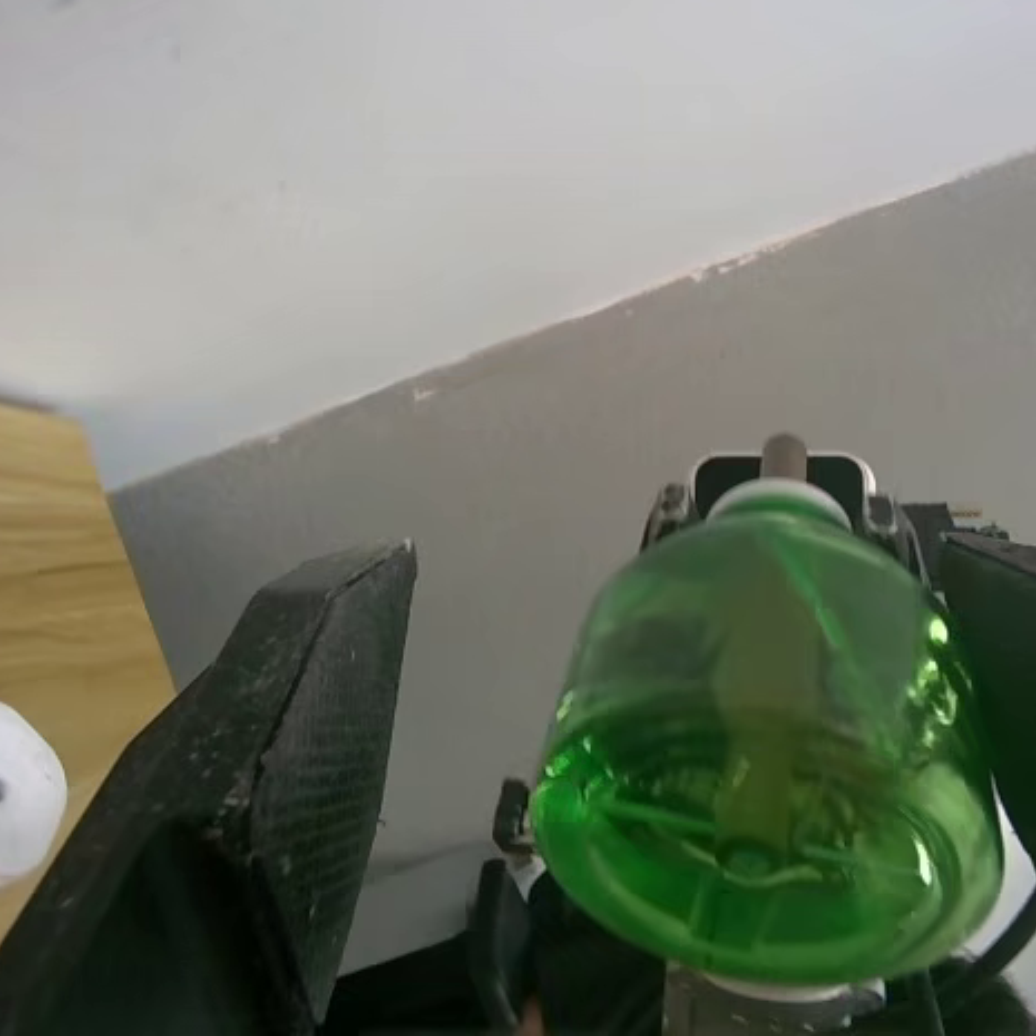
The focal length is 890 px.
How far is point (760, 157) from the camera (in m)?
0.54
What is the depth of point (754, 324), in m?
0.69
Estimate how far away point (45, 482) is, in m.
0.45
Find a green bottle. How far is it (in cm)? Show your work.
Position in the image: (765, 803)
Edges: (535, 791), (970, 696)
Apparent size = sqrt((970 - 535)^2 + (791 - 696)^2) = 445 px
Actual size: about 4.3 cm
Distance = focal length * actual size / apparent size = 890 * 4.3 / 445 = 8.6 cm
